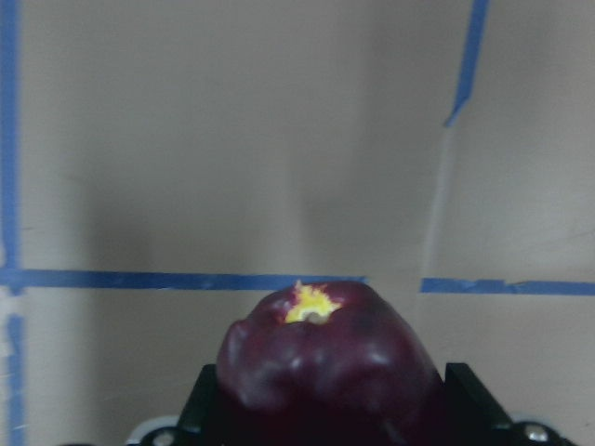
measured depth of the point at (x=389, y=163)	23.5 centimetres.
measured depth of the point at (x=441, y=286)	25.5 centimetres.
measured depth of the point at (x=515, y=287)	26.5 centimetres.
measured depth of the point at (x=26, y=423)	22.6 centimetres.
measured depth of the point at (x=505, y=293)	26.4 centimetres.
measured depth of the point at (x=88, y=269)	21.7 centimetres.
